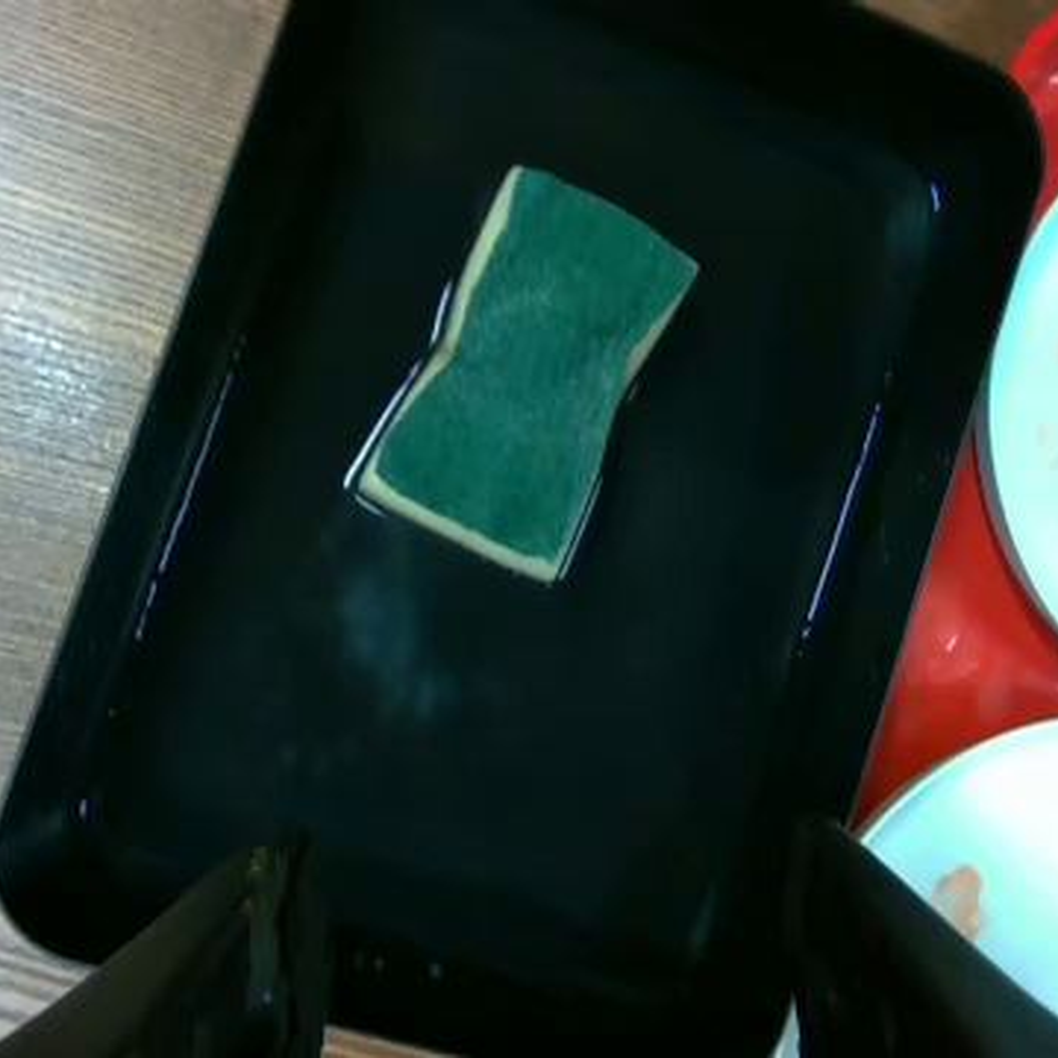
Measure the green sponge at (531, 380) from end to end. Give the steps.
Real span ≈ 8.9 cm
Endpoints: (455, 538), (615, 208)
Span in the image = sqrt((615 - 455)^2 + (538 - 208)^2) = 367 px
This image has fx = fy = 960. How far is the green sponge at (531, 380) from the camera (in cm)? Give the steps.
Depth = focal length * real span / span in the image = 960 * 8.9 / 367 = 23.3 cm
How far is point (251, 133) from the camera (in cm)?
21.2
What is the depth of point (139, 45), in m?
0.24
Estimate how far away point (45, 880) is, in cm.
21.9
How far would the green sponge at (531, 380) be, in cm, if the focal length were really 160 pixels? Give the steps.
Depth = focal length * real span / span in the image = 160 * 8.9 / 367 = 3.9 cm
